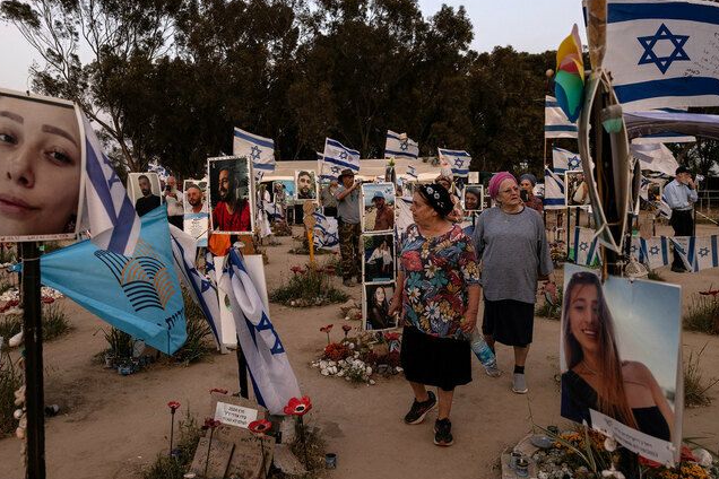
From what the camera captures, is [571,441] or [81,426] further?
[81,426]

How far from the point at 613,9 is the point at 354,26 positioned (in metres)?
27.6

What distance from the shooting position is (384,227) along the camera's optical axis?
7565 millimetres

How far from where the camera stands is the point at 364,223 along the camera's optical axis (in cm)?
745

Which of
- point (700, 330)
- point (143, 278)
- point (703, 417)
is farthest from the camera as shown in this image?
point (700, 330)

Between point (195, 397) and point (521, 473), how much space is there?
2842 millimetres

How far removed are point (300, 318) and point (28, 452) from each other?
5.59 metres

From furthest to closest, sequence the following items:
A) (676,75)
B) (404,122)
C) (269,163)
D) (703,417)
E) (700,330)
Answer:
(404,122) → (269,163) → (700,330) → (703,417) → (676,75)

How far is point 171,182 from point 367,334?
20.8 feet

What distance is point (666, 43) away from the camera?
10.9 feet

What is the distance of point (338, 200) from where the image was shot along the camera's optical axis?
9.39m

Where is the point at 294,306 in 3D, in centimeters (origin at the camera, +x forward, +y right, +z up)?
(839, -96, -99)

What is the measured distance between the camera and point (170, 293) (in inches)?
208

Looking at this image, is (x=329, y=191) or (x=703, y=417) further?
(x=329, y=191)

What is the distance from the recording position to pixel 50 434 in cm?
424

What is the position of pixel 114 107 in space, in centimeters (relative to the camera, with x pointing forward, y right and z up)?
(2995, -1292, 695)

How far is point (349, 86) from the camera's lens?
3085 centimetres

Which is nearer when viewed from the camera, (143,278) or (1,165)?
(1,165)

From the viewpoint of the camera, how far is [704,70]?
3.44 metres

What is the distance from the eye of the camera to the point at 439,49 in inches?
1199

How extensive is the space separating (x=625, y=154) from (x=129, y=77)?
30.1 meters

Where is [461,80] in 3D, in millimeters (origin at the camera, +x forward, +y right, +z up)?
(29178, 5262, 8173)

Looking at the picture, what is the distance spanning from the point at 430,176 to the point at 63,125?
20.6 m
